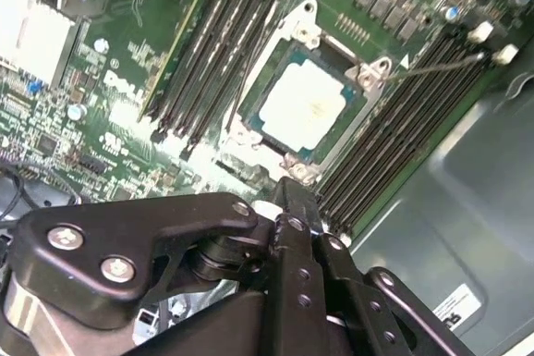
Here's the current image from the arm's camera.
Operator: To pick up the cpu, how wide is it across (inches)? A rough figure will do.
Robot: 2 inches.
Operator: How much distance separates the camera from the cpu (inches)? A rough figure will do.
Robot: 9 inches.
